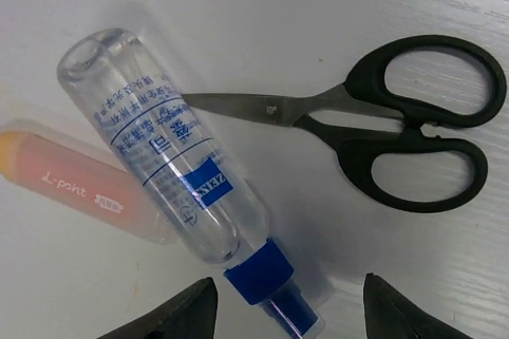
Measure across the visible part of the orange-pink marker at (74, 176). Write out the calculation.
Actual size ≈ 2.3 cm
Edge pixels: (63, 204), (84, 155)
Size in the image = √((84 - 63)² + (204 - 155)²) = 53 px
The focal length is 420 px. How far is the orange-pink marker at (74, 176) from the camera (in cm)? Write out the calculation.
Depth = focal length · actual size / size in the image = 420 · 2.3 / 53 = 18.2 cm
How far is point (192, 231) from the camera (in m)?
0.147
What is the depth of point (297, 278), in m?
0.178
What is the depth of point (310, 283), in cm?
17.7
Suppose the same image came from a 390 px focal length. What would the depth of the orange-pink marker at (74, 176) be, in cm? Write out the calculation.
Depth = focal length · actual size / size in the image = 390 · 2.3 / 53 = 16.9 cm
